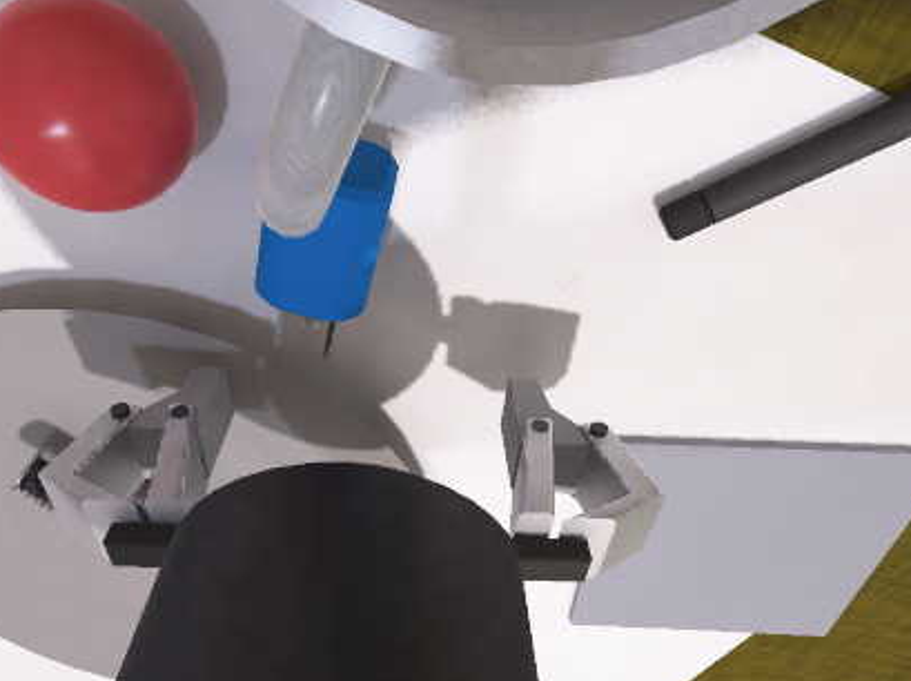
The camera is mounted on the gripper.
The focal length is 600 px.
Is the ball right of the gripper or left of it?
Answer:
left
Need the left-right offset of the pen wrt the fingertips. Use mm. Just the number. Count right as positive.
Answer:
118
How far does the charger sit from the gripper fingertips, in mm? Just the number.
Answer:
62
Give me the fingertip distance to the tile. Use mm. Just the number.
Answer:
157
